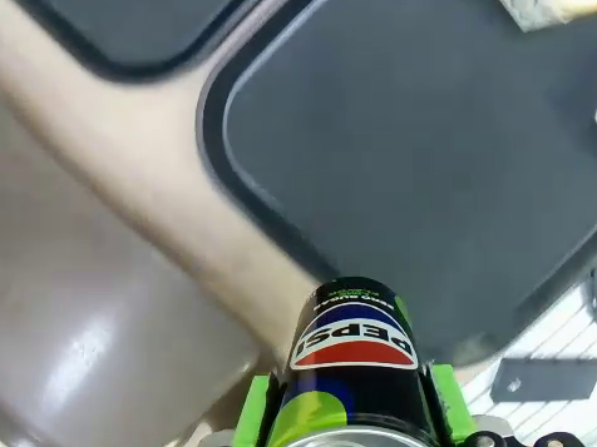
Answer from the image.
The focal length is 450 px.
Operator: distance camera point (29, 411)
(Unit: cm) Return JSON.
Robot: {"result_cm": 34.8}
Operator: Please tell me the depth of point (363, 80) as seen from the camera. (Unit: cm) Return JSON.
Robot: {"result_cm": 25.7}
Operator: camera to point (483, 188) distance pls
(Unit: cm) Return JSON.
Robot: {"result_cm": 27.3}
